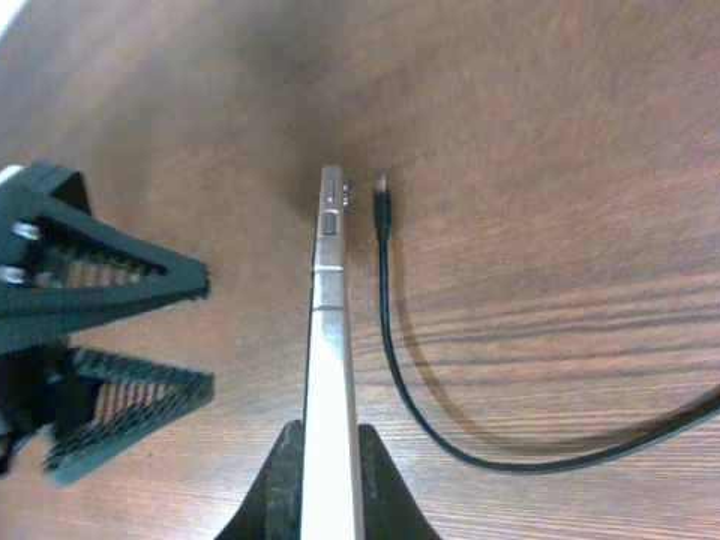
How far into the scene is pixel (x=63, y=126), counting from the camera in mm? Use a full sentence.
In this image, the depth of pixel (x=63, y=126) is roughly 443 mm.

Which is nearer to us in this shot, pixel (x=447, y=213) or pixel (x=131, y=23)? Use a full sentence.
Measured from the camera, the closer of pixel (x=447, y=213) and pixel (x=131, y=23) is pixel (x=447, y=213).

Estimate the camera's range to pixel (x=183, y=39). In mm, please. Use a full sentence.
From where the picture was taken, pixel (x=183, y=39) is about 337 mm away.

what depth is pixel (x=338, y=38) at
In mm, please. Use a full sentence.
The estimated depth of pixel (x=338, y=38) from the camera is 266 mm.

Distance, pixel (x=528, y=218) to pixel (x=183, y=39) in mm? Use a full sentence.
Going straight from pixel (x=528, y=218) to pixel (x=183, y=39) covers 271 mm.

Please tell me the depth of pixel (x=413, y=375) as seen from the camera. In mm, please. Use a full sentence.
Seen from the camera, pixel (x=413, y=375) lies at a depth of 257 mm.

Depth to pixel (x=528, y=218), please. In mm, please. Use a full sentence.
From the lens, pixel (x=528, y=218) is about 218 mm away.

